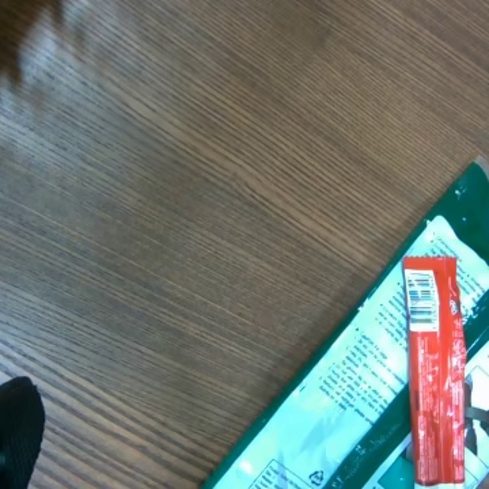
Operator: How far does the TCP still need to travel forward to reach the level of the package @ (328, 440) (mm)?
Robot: Around 92 millimetres
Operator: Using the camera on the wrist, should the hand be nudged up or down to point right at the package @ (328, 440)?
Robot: Down
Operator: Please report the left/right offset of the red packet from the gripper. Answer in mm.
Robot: 85 millimetres right
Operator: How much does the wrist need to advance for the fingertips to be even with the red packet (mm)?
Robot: Around 113 millimetres
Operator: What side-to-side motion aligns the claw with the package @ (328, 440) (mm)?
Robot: 29 millimetres right
